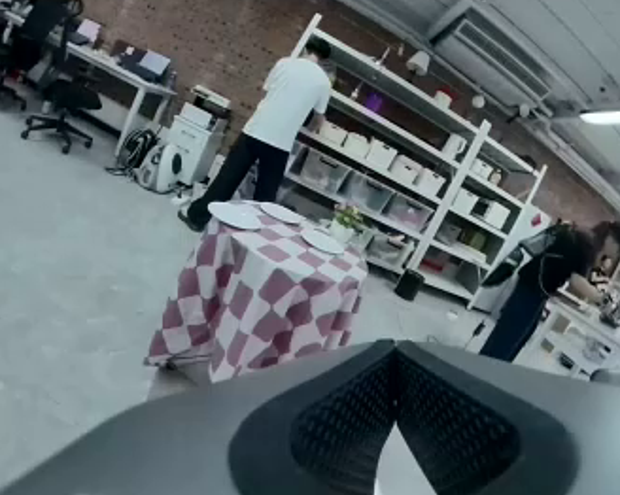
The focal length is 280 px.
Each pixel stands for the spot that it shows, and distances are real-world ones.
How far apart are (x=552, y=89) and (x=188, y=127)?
3.905m

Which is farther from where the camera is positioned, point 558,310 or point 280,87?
point 280,87

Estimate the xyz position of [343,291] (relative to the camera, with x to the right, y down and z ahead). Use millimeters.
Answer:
(85, 119, 765)

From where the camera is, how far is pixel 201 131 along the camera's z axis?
2.528m

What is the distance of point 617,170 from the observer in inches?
105.05

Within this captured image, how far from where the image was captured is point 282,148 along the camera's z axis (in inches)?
76.92

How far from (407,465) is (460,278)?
9.077 feet

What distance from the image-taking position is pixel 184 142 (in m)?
2.557

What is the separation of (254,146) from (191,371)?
1.456 meters

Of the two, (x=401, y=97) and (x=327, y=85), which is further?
(x=401, y=97)

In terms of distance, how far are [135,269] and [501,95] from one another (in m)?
3.770

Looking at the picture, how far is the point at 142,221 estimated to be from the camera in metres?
1.864

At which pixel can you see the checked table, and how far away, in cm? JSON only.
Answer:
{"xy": [246, 295], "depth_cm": 69.9}

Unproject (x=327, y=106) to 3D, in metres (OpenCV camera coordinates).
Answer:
(0.137, -1.482, 2.827)

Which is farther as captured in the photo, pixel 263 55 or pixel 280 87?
pixel 263 55

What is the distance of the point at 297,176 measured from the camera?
2.496m

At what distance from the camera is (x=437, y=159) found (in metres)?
2.732

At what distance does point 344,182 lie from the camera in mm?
2592
